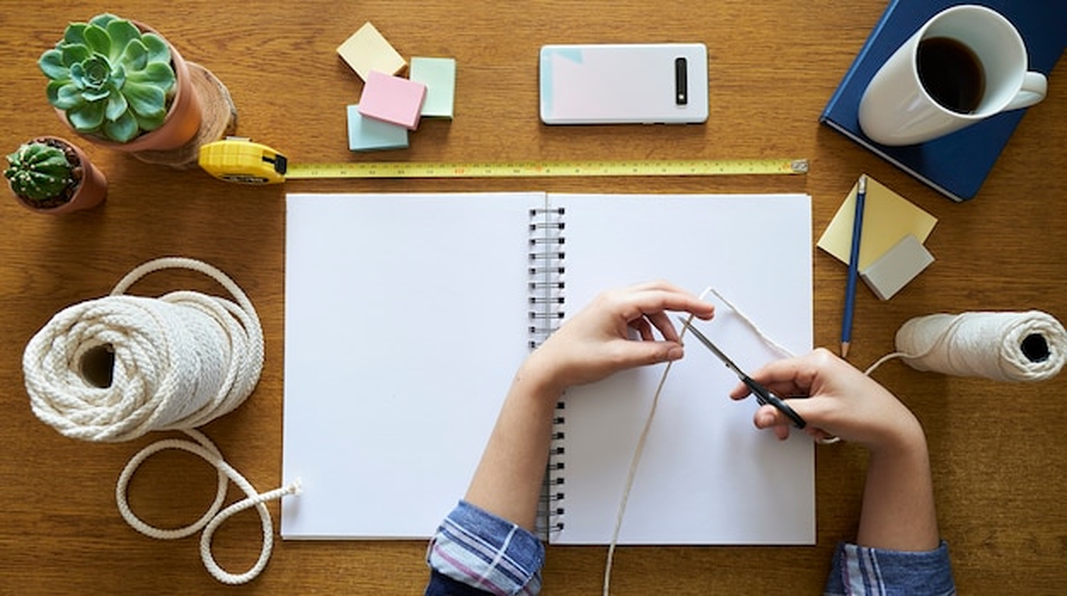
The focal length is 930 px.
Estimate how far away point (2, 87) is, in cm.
82.3
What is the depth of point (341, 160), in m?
0.825
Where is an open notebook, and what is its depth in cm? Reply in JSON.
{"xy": [471, 326], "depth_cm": 81.6}
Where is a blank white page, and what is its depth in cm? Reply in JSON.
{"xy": [692, 406], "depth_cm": 80.9}
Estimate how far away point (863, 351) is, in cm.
81.4
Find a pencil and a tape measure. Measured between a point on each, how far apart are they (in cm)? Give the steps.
Pencil: at (853, 266), depth: about 80.7 cm
Tape measure: at (282, 169), depth: about 80.8 cm
Offset in the image plane: about 50.0 cm
Depth offset = 80.8 - 80.7 = 0.1 cm
Distance = sqrt(offset in the image plane^2 + depth offset^2) = sqrt(50.0^2 + 0.1^2) = 50.0 cm
